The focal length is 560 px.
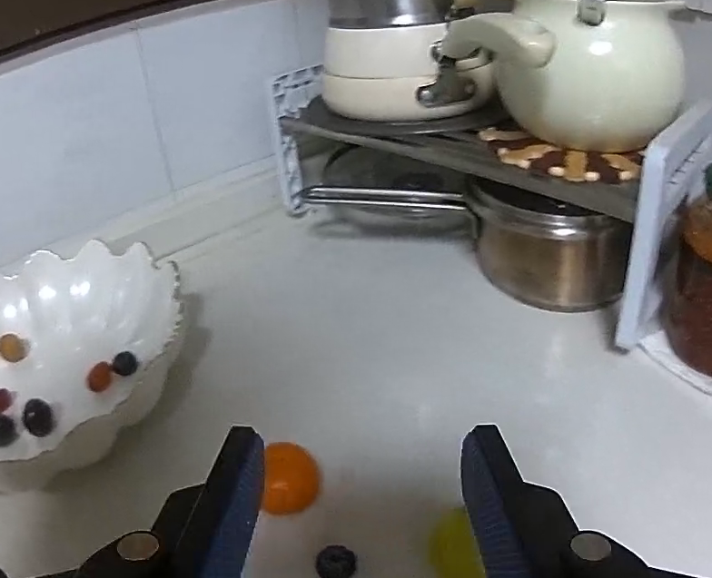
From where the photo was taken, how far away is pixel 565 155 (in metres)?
0.388

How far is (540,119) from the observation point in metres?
0.385

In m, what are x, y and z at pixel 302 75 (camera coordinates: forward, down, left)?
(0.551, -0.221, 0.055)

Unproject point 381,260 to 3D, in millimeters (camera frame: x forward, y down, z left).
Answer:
(541, -27, -25)

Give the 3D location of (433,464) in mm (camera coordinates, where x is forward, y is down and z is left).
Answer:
(335, 109, -48)

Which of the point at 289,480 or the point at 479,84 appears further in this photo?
the point at 479,84

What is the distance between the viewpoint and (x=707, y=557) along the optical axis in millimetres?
244

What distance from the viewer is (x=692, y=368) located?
0.363 meters

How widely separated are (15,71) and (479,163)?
42.7 cm

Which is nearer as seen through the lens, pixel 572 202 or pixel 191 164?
pixel 572 202

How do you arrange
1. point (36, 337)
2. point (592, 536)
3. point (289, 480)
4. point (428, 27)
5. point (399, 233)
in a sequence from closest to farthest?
point (592, 536) → point (289, 480) → point (428, 27) → point (36, 337) → point (399, 233)

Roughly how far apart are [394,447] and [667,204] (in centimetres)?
23.9

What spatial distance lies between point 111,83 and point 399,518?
47.0 cm

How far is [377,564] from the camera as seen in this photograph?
27.9 centimetres

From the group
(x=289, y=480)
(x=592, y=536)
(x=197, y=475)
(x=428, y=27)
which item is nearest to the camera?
(x=592, y=536)

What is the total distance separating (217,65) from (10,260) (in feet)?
0.987

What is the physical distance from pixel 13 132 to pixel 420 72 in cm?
38.4

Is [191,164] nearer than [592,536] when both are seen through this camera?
No

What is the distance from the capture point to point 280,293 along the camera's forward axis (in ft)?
1.685

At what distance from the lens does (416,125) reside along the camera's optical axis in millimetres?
461

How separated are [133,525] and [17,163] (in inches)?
14.41

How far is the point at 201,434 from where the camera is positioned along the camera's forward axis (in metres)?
0.373

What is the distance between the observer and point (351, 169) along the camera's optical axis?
634 mm
